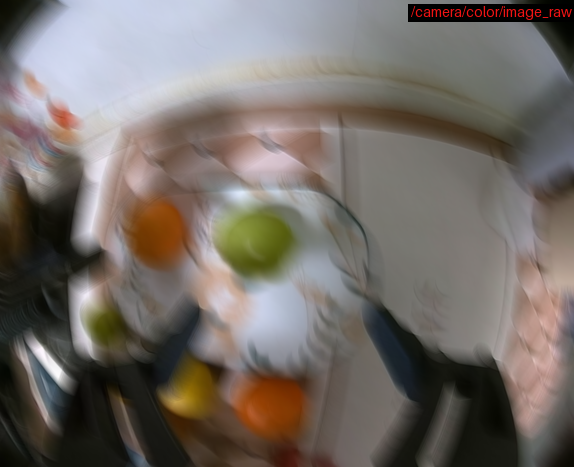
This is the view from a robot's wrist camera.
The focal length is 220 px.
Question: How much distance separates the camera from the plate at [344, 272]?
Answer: About 0.176 m.

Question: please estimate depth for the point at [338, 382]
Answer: The point at [338, 382] sits about 0.175 m away.

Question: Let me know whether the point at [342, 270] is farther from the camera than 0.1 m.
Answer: Yes.

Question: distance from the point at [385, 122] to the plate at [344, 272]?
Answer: About 0.173 m apart.

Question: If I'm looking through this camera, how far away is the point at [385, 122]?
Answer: Around 0.202 m.

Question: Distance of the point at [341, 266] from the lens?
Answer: 0.178 m.

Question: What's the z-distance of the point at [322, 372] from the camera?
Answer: That's 0.179 m.

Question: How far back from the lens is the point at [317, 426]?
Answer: I'd say 0.169 m.

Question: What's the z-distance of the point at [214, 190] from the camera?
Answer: Estimated at 0.190 m.

